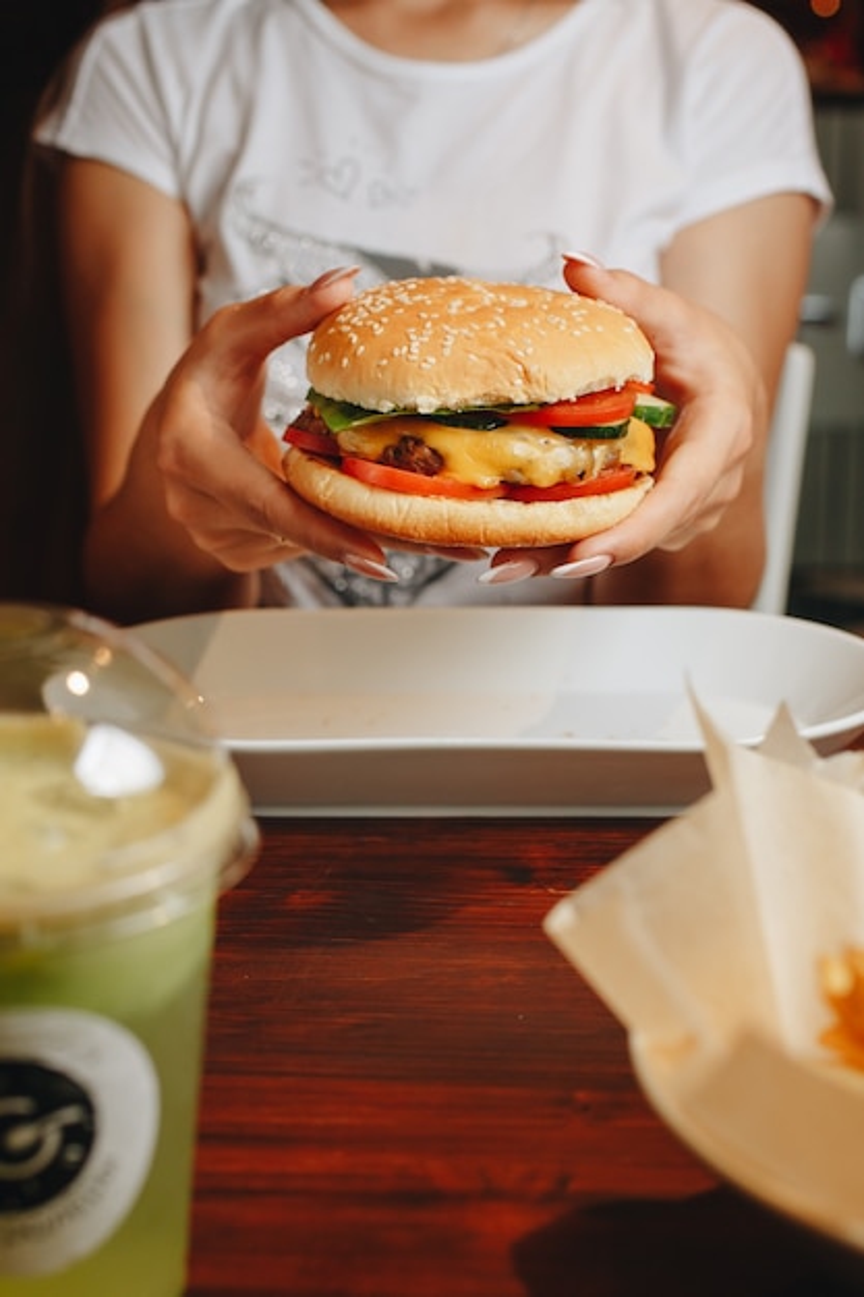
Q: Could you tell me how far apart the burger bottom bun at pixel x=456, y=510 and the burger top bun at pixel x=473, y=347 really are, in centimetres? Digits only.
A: 5.4
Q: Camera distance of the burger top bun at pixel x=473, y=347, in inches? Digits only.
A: 27.7
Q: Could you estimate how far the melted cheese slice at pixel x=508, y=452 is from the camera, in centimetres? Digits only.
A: 70.9
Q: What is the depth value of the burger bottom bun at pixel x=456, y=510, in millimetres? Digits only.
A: 697
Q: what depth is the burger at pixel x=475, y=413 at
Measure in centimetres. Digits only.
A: 71.5
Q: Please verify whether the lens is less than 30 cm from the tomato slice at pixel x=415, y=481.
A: No
